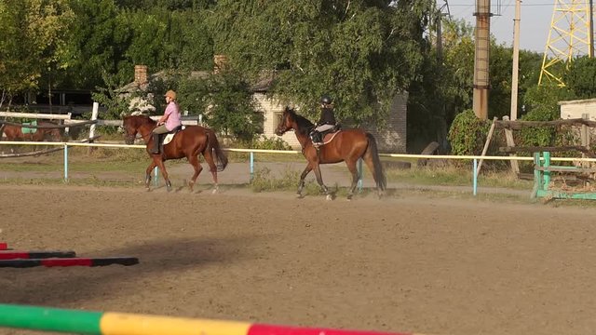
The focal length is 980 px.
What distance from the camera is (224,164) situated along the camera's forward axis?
21.5m

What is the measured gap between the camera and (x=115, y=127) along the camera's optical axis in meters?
38.4

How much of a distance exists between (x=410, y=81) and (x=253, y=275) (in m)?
29.3

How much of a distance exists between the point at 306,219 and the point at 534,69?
198ft

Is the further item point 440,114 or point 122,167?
point 440,114

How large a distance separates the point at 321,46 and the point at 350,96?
7.42 feet

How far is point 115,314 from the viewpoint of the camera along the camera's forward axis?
2.59 m

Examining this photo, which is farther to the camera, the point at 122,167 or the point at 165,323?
the point at 122,167

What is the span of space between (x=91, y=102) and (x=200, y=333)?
64.5 metres

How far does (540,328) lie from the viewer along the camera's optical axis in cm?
780

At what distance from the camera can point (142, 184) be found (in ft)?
77.0

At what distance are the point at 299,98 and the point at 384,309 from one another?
99.8ft

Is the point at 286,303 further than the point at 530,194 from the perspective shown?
No

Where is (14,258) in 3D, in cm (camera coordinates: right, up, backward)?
(-301, -97, -1038)

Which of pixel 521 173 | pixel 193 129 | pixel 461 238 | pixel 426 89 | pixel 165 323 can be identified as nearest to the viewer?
pixel 165 323

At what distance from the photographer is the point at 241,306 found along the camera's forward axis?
8.41 metres

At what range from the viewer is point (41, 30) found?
4944cm

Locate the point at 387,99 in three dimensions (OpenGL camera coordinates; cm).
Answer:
(354, 269, -3841)

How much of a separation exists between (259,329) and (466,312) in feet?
20.4

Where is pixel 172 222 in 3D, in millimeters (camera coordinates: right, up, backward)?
(-2051, -907, -15984)

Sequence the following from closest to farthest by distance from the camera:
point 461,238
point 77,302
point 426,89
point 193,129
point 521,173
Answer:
1. point 77,302
2. point 461,238
3. point 193,129
4. point 521,173
5. point 426,89

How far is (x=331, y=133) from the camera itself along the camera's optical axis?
2102 centimetres

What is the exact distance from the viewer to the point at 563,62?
59250 millimetres
